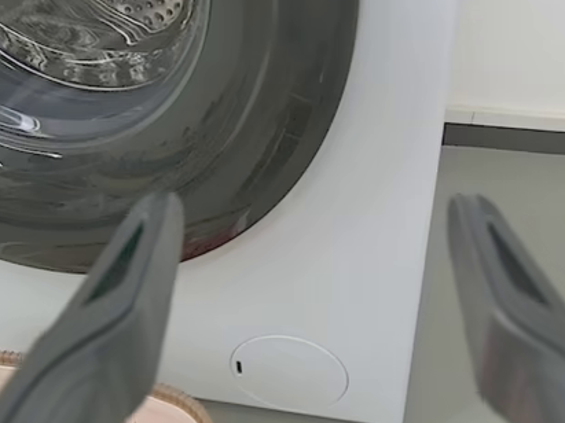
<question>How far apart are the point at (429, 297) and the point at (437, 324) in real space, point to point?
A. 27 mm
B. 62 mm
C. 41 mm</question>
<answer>C</answer>
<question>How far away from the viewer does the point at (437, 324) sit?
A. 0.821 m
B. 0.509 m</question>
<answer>A</answer>
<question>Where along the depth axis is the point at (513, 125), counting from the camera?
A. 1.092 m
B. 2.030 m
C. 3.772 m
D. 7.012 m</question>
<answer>A</answer>
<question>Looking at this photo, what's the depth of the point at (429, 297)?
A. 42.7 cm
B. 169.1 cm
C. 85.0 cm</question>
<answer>C</answer>
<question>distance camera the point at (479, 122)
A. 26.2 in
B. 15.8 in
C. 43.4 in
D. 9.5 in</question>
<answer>C</answer>
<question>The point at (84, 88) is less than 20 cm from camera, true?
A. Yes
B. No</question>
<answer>B</answer>
